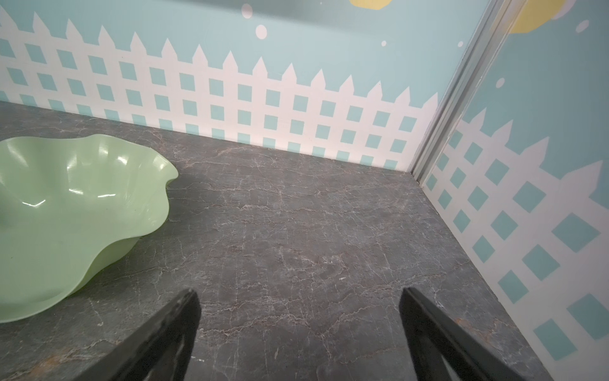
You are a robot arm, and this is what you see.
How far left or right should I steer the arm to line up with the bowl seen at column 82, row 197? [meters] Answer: For the bowl seen at column 82, row 197: 0.275 meters to the left.
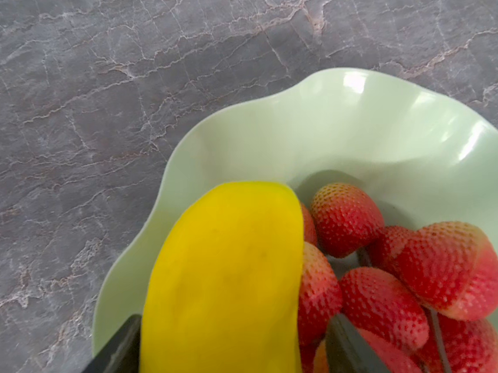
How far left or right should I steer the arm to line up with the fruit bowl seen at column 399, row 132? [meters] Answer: For the fruit bowl seen at column 399, row 132: 0.089 meters to the right.
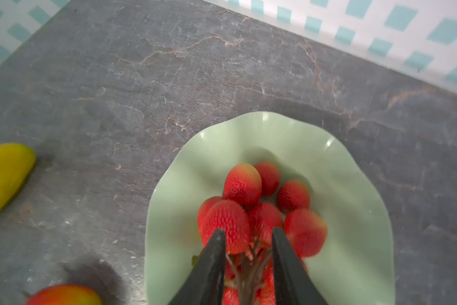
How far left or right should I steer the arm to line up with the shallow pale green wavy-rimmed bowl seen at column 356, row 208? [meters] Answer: For the shallow pale green wavy-rimmed bowl seen at column 356, row 208: 0.106 meters to the right.
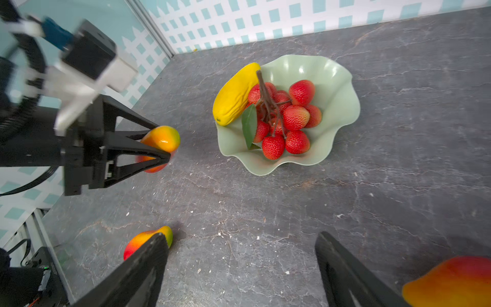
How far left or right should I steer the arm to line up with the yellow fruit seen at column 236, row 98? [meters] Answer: For the yellow fruit seen at column 236, row 98: 0.011 meters to the left.
